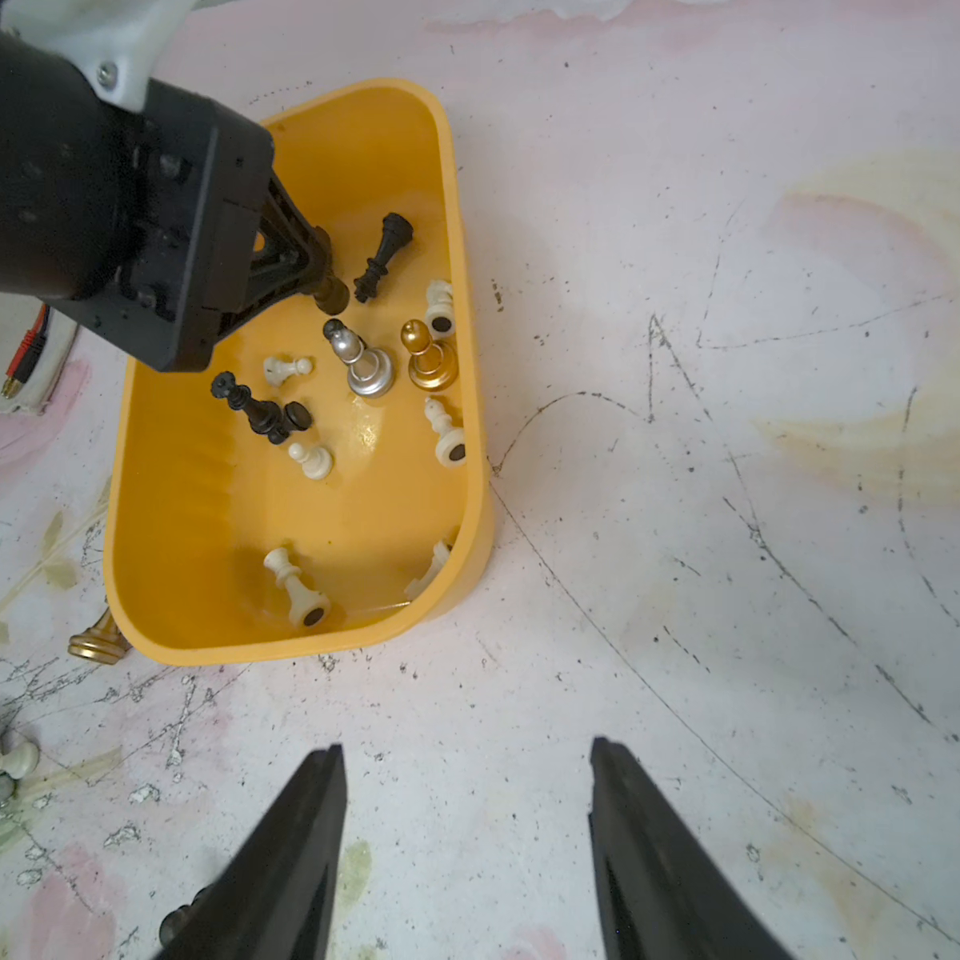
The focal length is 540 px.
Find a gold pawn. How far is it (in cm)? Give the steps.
Location: (431, 354)
Edges: (424, 325), (438, 390)
Apparent span = sqrt((438 - 424)^2 + (390 - 325)^2) = 66 px
Physical span: about 3.3 cm
Depth = focal length * physical span / apparent span = 540 * 3.3 / 66 = 27.0 cm
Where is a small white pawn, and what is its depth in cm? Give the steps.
Location: (437, 422)
Edges: (439, 401), (455, 466)
Apparent span = sqrt((455 - 439)^2 + (466 - 401)^2) = 67 px
Physical span: about 3.2 cm
Depth = focal length * physical span / apparent span = 540 * 3.2 / 67 = 25.8 cm
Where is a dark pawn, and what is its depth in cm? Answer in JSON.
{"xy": [394, 228], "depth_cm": 29.0}
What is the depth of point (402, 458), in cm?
26.5
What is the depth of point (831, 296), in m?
0.230
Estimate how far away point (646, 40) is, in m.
0.299
